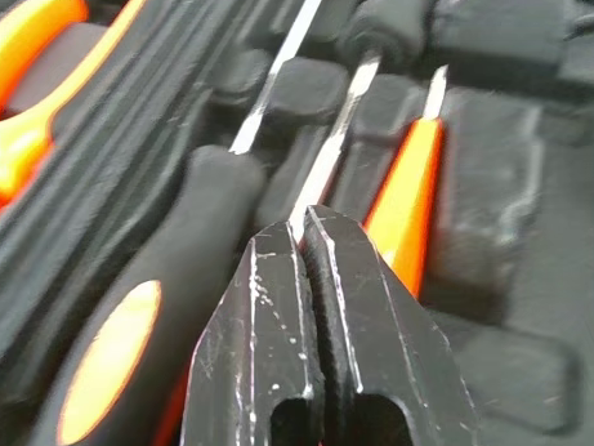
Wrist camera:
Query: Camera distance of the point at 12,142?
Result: 11.5 cm.
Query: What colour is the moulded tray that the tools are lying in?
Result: Black or dark grey
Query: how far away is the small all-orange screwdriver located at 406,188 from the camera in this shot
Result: 10.7 cm.
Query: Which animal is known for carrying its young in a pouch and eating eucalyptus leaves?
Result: The koala
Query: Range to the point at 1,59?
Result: 13.8 cm.
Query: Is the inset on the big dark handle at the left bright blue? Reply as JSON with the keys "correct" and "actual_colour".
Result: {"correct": false, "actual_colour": "orange"}
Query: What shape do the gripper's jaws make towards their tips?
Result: They taper to a narrow, blunt point.
